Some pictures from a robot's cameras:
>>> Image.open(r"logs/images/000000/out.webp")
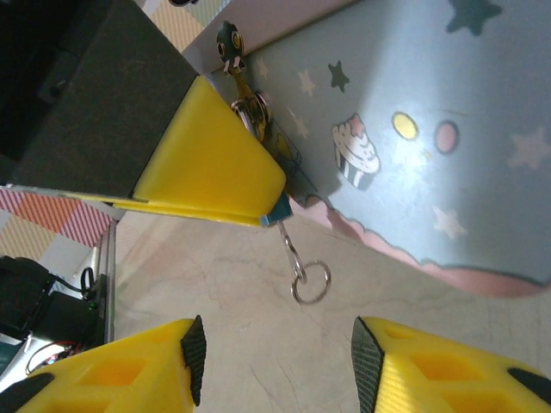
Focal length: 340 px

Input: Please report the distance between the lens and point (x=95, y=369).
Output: Approx. 0.067 meters.
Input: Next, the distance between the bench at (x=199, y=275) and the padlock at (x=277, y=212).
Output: Approx. 0.238 meters.
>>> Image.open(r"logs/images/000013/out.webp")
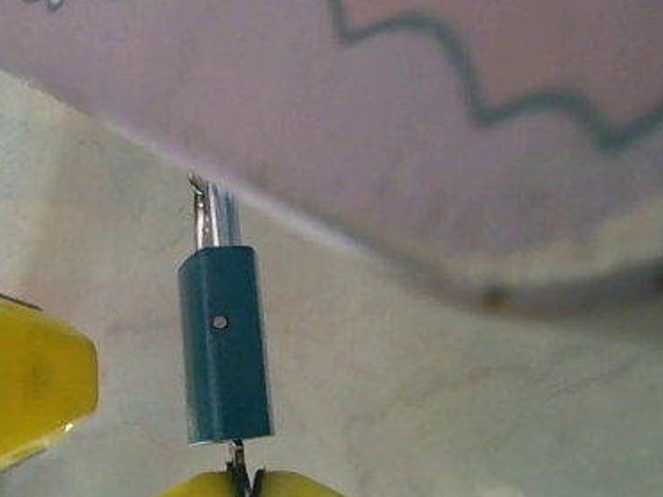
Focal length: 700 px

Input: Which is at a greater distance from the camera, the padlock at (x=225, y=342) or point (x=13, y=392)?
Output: Point (x=13, y=392).
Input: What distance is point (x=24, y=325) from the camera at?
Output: Approx. 0.143 meters.
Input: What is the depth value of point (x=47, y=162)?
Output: Approx. 0.364 meters.
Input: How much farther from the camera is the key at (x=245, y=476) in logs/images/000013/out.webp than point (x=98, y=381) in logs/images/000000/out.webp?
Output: 0.020 meters.
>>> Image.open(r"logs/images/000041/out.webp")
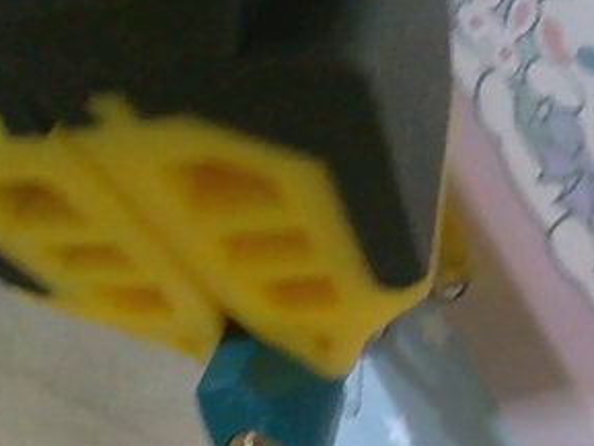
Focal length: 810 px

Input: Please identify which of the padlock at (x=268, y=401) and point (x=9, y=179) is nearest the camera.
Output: Point (x=9, y=179).
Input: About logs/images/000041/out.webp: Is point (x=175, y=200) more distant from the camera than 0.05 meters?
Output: Yep.
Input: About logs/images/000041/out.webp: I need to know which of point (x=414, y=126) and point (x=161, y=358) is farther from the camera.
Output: Point (x=161, y=358).
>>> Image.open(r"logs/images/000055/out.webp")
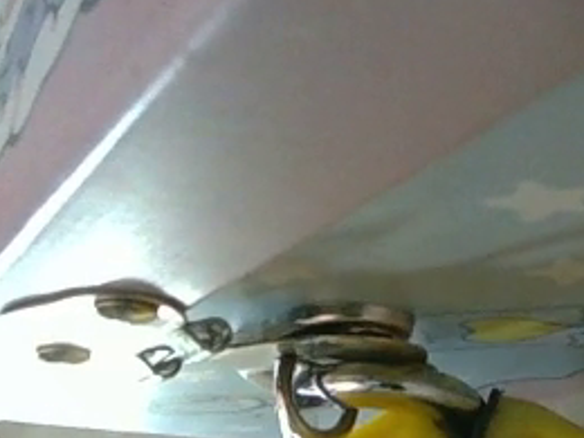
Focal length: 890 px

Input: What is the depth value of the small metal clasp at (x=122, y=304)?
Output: Approx. 0.087 meters.
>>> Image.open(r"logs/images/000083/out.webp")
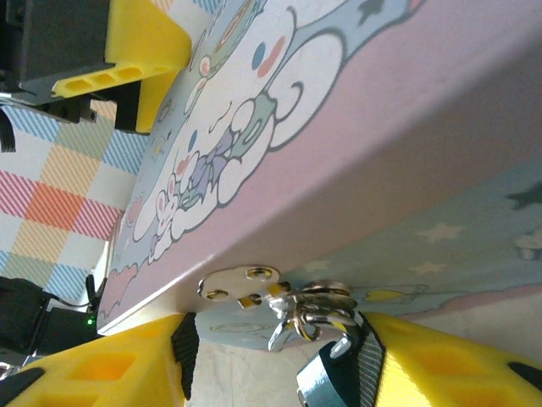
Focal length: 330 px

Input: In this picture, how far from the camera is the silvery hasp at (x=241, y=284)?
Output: Approx. 0.073 meters.
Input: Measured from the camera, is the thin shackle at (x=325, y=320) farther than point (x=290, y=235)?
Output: Yep.
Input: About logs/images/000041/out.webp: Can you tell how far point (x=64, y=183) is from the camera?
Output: Approx. 0.072 meters.
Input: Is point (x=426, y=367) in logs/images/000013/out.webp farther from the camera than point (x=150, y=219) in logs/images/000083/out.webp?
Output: Yep.
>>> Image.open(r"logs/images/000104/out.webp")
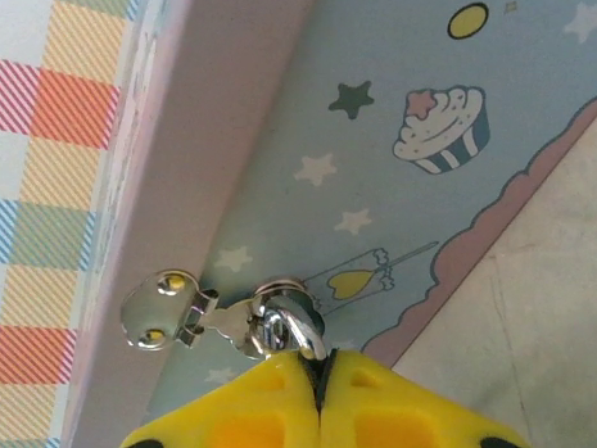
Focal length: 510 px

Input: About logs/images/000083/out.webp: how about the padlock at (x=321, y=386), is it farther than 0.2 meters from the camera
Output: Nope.
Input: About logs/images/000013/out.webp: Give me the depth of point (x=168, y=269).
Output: Approx. 0.239 meters.
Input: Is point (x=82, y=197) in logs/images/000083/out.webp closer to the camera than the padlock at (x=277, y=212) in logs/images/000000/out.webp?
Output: Nope.
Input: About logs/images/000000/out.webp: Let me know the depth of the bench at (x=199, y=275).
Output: Approx. 0.323 meters.
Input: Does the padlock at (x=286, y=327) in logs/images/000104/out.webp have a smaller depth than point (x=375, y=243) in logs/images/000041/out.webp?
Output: Nope.
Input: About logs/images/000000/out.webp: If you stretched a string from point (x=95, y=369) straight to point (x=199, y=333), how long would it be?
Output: Approx. 0.027 meters.
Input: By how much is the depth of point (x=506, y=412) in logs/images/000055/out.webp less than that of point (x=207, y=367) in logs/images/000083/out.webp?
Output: 0.106 meters.
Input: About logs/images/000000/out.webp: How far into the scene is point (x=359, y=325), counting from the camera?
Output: Approx. 0.085 meters.
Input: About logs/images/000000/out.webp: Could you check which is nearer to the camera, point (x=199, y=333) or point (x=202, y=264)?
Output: Point (x=199, y=333).
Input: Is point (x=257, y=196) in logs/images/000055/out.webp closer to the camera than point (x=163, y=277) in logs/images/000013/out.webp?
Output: Yep.
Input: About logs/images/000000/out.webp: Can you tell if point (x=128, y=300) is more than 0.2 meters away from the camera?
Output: Yep.
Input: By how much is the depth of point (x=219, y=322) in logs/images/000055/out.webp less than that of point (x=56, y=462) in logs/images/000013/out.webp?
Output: 0.229 meters.
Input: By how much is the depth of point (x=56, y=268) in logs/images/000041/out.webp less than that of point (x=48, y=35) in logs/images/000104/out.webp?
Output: 0.537 meters.
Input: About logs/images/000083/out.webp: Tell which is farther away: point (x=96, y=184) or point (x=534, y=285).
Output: Point (x=96, y=184).
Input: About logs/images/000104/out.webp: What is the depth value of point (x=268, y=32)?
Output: Approx. 0.066 meters.
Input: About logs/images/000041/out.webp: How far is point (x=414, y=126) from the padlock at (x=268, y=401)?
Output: Approx. 0.043 meters.
